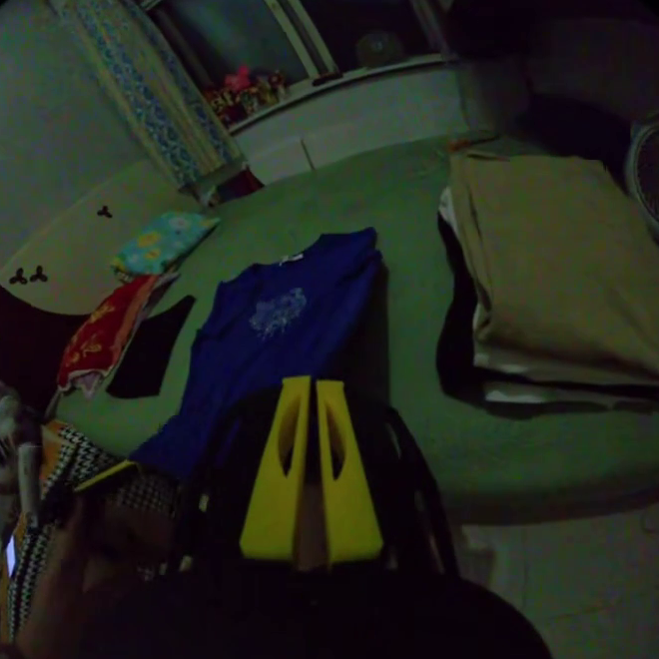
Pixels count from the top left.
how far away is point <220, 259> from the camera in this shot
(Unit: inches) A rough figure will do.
43

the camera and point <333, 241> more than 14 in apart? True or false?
True

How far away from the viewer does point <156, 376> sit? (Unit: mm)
669

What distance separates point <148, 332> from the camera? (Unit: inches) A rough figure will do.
33

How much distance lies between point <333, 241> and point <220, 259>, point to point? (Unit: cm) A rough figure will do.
56

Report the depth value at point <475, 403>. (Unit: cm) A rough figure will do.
32

